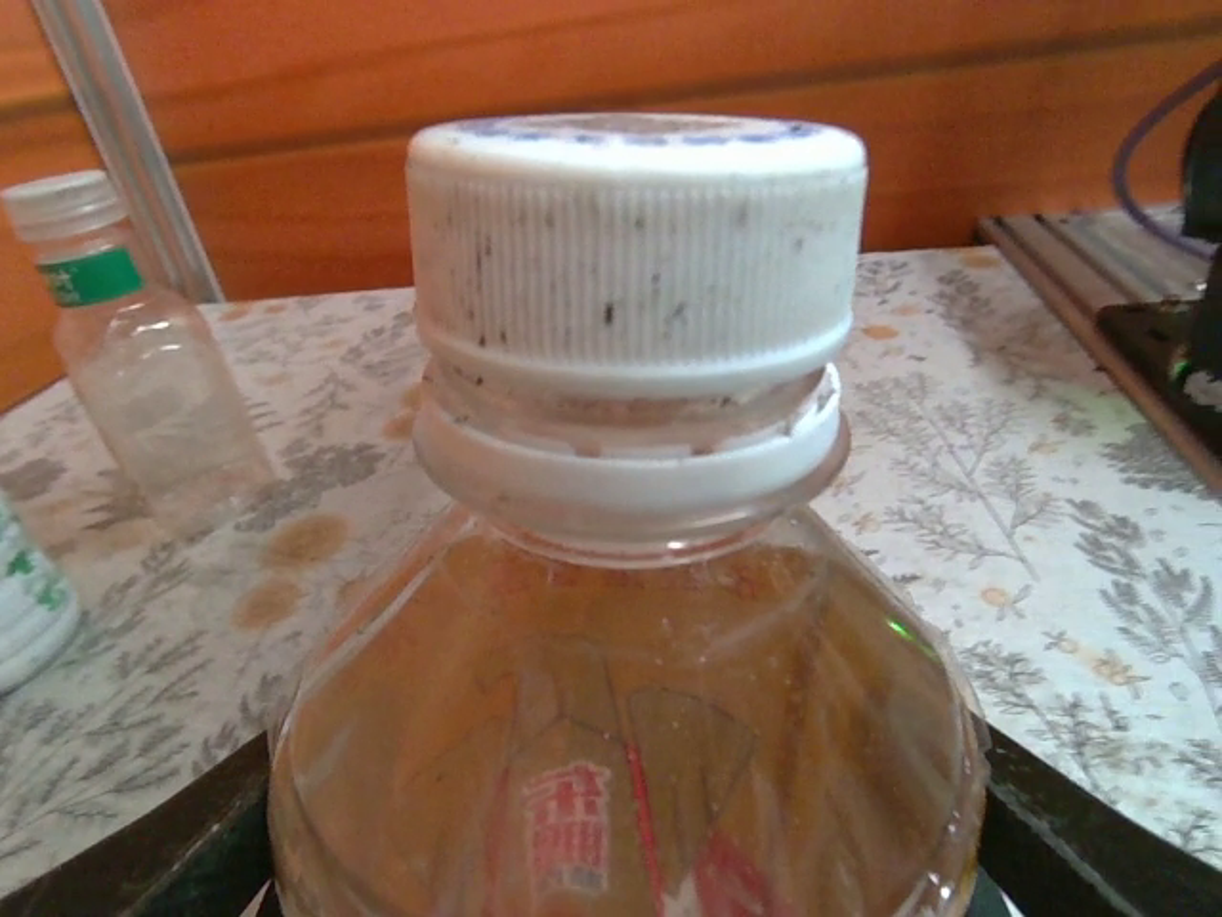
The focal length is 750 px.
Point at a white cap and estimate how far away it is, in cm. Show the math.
Pixel: (79, 201)
Endpoints: (57, 176), (68, 234)
Apparent size = √((68 - 57)² + (234 - 176)²) = 59 px
True size ≈ 2.3 cm
Distance from the camera = focal length × true size / apparent size = 750 × 2.3 / 59 = 29.2 cm
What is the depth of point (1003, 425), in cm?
35.2
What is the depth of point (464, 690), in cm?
6.6
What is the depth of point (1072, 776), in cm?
20.2
